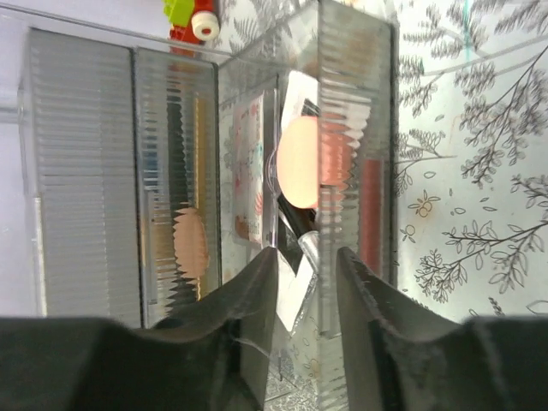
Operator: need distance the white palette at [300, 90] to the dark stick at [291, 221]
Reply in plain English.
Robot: As the crow flies, the white palette at [300, 90] to the dark stick at [291, 221] is 8.8cm.
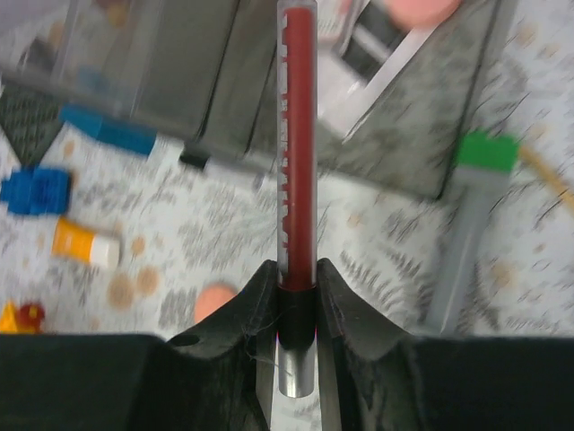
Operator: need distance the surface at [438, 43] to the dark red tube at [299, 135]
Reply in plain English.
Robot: As the crow flies, the surface at [438, 43] to the dark red tube at [299, 135] is 21.7cm.
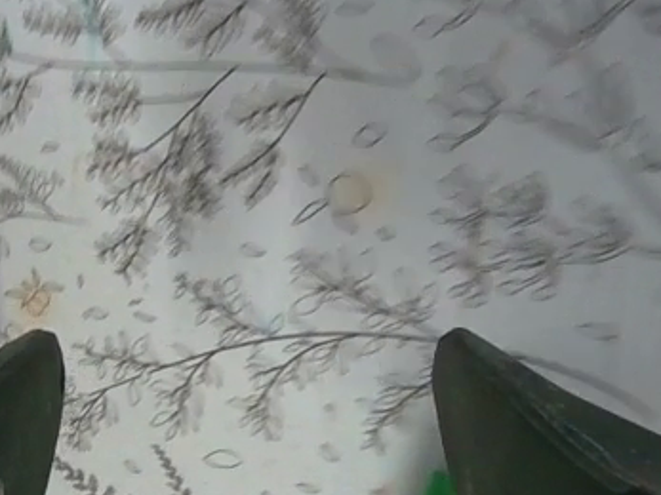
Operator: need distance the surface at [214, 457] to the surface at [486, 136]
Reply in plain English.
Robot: As the crow flies, the surface at [214, 457] to the surface at [486, 136] is 11.0cm.
